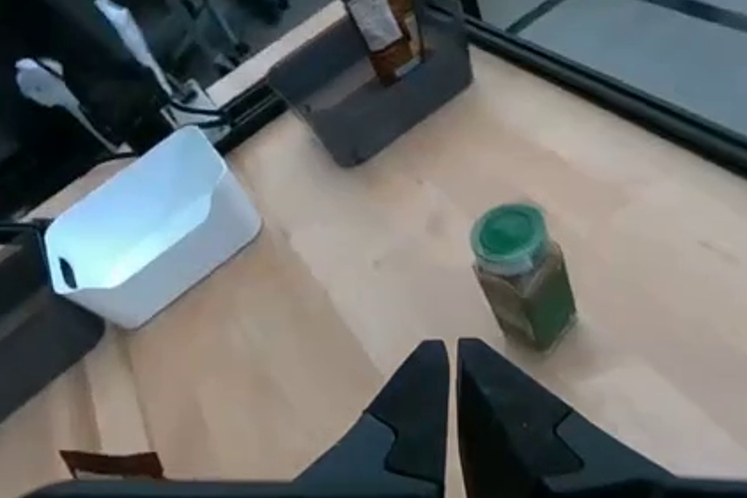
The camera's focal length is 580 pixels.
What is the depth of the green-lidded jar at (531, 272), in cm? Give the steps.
Physical size ≈ 5.3 cm
Edges: (485, 296), (563, 257)
Apparent size = √((563 - 485)² + (296 - 257)²) = 87 px
Depth = focal length · physical size / apparent size = 580 · 5.3 / 87 = 35.3 cm
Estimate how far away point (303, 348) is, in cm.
47.7
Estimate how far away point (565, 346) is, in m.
0.392
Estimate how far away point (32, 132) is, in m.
2.385
